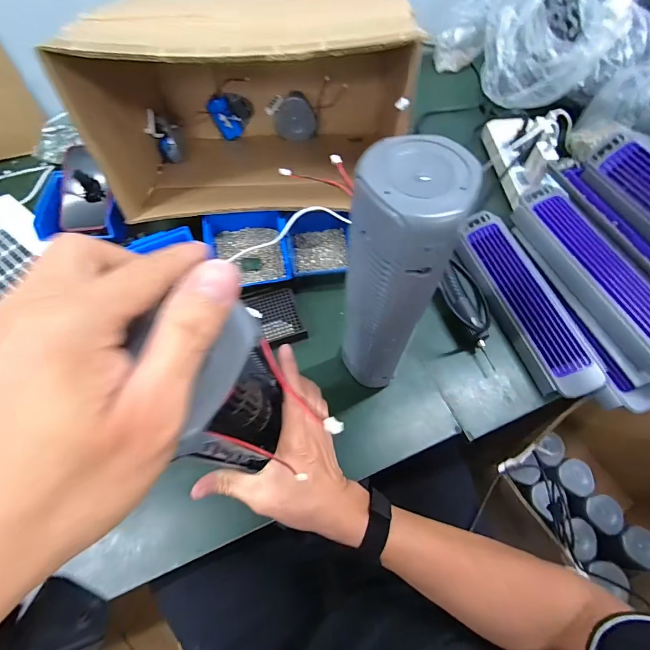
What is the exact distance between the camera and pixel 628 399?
45.3cm

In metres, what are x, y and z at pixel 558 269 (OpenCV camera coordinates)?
(0.338, -0.080, 0.514)

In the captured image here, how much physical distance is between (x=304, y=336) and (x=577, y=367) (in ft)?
1.19

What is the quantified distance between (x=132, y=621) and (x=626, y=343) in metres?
1.30

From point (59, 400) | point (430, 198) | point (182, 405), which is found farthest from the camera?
point (430, 198)

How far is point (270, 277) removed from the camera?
1.808 ft

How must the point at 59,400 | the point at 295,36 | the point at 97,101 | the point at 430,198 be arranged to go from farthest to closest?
1. the point at 97,101
2. the point at 295,36
3. the point at 430,198
4. the point at 59,400

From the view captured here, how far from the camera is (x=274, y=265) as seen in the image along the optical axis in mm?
558

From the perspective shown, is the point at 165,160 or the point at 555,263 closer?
the point at 555,263

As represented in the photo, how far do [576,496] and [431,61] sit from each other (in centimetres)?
107.4

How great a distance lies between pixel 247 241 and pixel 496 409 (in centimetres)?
44.1

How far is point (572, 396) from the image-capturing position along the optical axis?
1.499 feet

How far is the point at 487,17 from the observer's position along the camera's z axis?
2.450ft

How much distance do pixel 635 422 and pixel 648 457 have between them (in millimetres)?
123

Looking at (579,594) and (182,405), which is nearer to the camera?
(182,405)

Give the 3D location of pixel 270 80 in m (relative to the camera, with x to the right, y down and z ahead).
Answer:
(-0.100, -0.446, 0.649)

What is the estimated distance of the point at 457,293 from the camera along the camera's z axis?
1.712 ft

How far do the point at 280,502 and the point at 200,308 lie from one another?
249mm

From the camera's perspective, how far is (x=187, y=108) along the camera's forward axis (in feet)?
2.16

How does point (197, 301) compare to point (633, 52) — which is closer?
point (197, 301)

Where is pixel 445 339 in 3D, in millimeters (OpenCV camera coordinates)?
(177, 22, 526)

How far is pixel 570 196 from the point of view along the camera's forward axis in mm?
545

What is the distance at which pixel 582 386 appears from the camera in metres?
0.46
